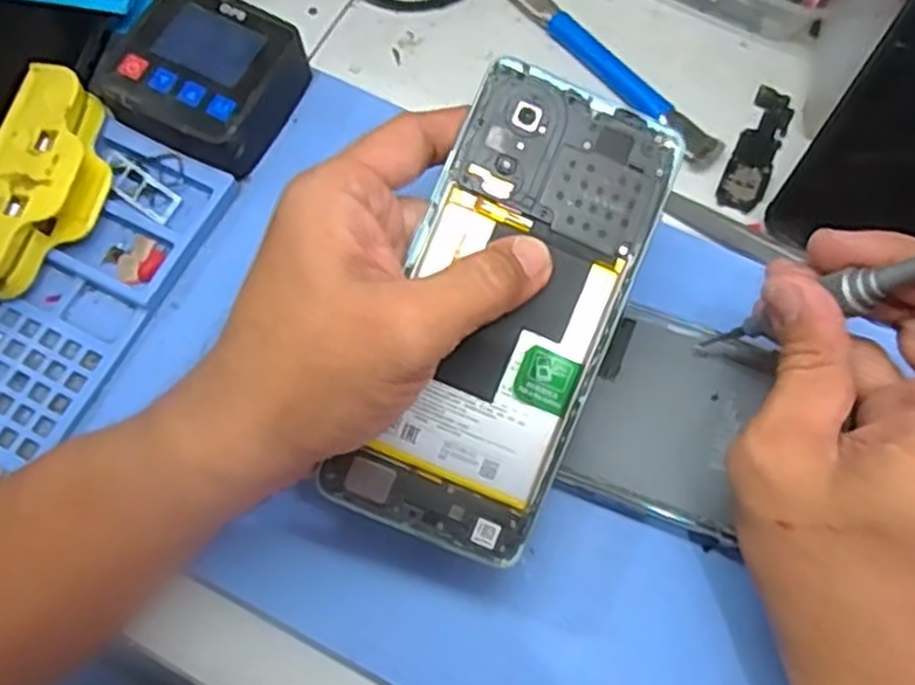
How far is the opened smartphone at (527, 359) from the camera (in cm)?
28.3
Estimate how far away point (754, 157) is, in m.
0.38
